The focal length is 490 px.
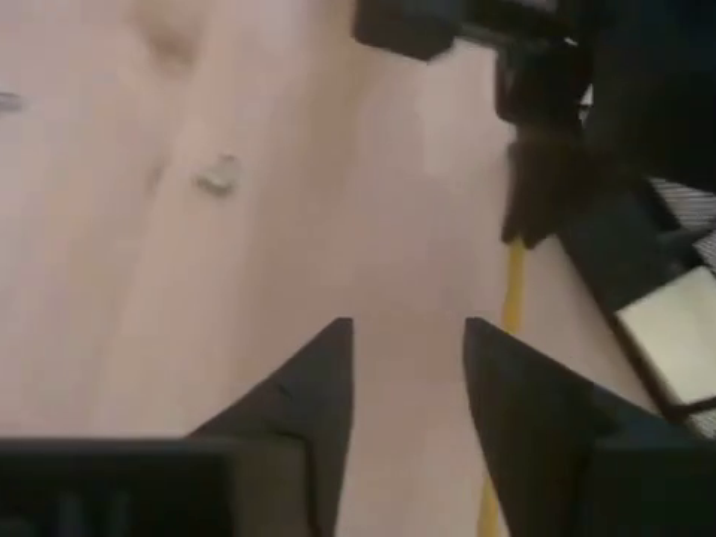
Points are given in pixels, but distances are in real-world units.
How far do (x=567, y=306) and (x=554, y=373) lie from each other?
223 millimetres

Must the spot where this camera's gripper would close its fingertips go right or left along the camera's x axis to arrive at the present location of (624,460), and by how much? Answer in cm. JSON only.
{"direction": "right", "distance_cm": 2.0}

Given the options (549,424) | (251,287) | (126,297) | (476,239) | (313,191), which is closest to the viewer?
(549,424)

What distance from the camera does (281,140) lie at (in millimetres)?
272

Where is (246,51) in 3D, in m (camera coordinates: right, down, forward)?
(-0.069, -0.134, 0.297)

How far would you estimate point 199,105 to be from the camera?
0.873 ft

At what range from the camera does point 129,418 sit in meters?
0.185

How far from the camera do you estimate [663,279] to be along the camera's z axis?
29.1cm

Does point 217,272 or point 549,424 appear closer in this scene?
point 549,424

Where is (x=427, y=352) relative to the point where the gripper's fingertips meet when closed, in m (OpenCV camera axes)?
(0.024, 0.024, 0.130)

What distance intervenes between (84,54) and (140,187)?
0.301 feet

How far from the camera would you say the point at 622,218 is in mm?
291

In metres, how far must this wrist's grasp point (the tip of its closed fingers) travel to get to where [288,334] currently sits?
0.120

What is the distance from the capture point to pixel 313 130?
28.4cm

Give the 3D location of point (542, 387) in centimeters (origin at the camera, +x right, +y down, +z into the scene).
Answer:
(2.8, 1.8, 7.4)

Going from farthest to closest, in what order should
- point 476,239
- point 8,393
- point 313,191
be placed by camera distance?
point 476,239 > point 313,191 > point 8,393

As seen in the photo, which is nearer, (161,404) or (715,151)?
(715,151)

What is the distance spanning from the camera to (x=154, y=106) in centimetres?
25.6

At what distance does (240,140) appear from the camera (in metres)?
0.264

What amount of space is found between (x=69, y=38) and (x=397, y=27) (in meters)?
0.212

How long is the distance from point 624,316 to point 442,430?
0.134m

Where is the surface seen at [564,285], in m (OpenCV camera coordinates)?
(0.123, 0.010, 0.289)

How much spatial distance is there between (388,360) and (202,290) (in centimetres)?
9.2

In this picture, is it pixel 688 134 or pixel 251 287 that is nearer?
pixel 688 134

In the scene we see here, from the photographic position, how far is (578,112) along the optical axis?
15.8 cm

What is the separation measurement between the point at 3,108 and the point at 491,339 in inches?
10.02

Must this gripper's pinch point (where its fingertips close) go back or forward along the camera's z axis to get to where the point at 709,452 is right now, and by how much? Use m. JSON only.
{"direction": "back", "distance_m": 0.066}
